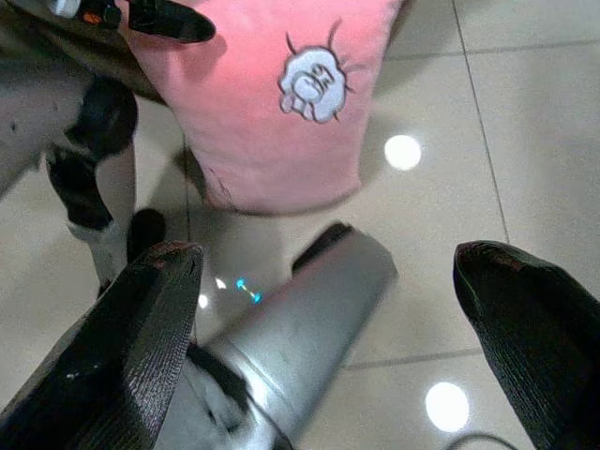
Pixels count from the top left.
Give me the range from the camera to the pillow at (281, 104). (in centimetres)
Roughly 38.7 centimetres from the viewpoint.
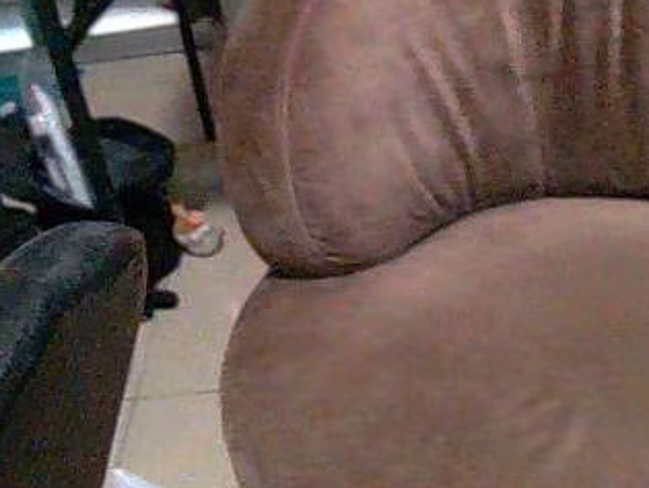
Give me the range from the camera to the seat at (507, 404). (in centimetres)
Roughly 61.6 centimetres from the viewpoint.
